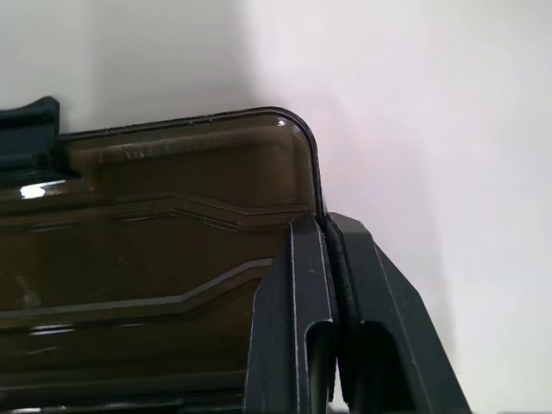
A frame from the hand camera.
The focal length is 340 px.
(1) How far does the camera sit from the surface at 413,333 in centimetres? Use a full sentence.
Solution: The estimated depth of the surface at 413,333 from the camera is 5.7 cm.
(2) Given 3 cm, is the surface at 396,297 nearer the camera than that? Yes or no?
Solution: no
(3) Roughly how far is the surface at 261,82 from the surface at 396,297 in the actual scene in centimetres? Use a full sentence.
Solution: The real-world distance between the surface at 261,82 and the surface at 396,297 is approximately 8.4 cm.
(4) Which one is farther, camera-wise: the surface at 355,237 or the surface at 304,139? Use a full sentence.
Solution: Of the pair the surface at 355,237 and the surface at 304,139, the one farther out is the surface at 304,139.
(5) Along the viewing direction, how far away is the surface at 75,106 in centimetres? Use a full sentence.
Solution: The surface at 75,106 sits 11.7 cm from the camera.
